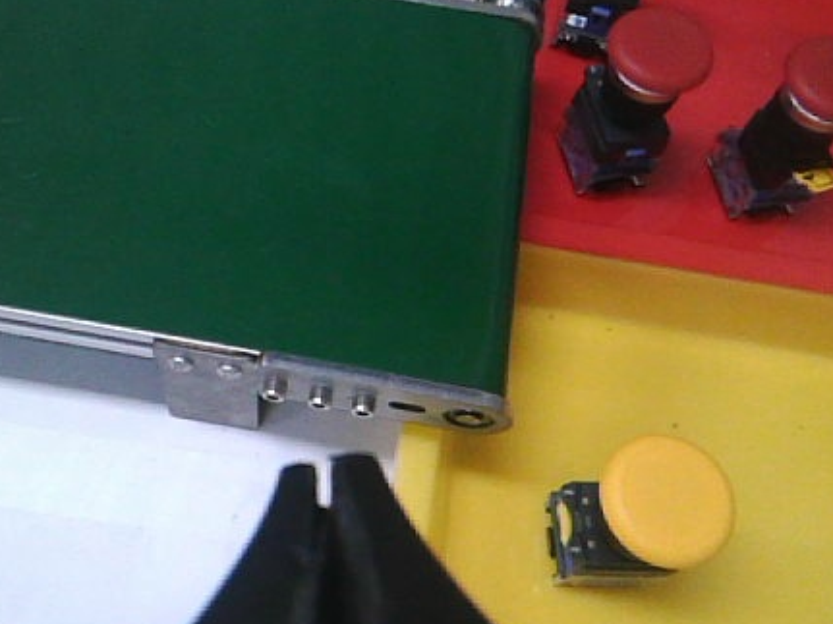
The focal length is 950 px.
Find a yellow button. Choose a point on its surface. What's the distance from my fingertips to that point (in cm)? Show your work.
Where the fingertips would meet: at (344, 536), depth ~ 11.7 cm
Yellow button: at (667, 501), depth ~ 27.0 cm
Ahead = object depth - fingertip depth = 27.0 - 11.7 = 15.3 cm
Right of the fingertips ~ 9.5 cm
Down from the fingertips ~ 3.2 cm
Straight-line distance = sqrt(ahead**2 + right**2 + down**2) = sqrt(15.3**2 + 9.5**2 + 3.2**2) = 18.3 cm
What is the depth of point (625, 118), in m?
0.366
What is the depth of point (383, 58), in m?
0.345
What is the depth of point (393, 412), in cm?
30.4
